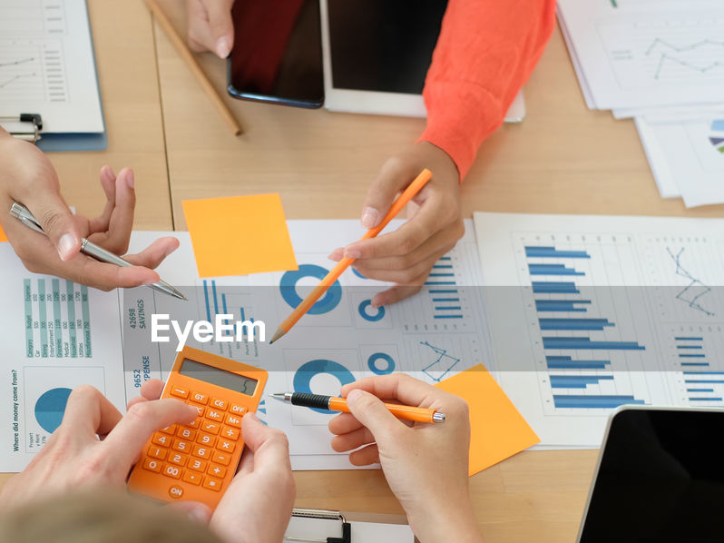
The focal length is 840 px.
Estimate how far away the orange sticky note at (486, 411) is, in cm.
88.0
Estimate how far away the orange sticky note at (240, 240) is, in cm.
94.1
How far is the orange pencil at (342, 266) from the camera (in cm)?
90.6
